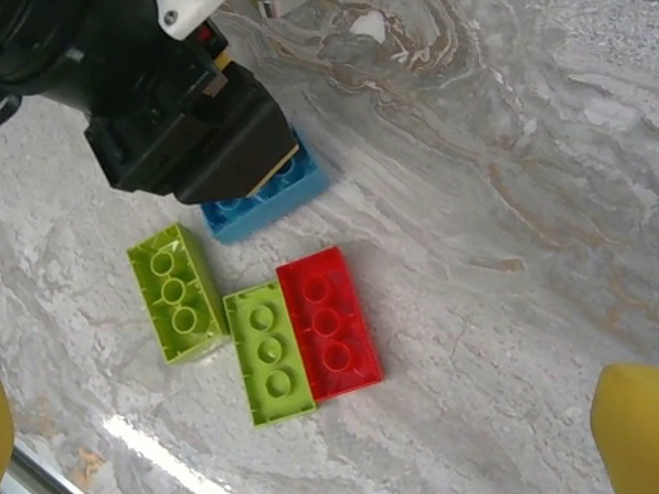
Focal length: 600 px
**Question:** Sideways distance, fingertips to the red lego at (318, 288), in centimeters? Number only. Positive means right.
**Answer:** 1.0

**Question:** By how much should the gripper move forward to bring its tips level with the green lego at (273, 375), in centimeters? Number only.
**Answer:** 14.7

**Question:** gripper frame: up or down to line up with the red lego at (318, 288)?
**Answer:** down

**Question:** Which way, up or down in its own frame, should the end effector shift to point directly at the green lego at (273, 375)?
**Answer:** down

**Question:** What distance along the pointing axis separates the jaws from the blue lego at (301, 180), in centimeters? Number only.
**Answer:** 19.6

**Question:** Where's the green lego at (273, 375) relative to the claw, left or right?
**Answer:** left

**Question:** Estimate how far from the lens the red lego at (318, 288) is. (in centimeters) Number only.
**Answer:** 28.3

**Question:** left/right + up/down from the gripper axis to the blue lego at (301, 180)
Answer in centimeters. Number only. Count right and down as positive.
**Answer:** 0.3, 5.6

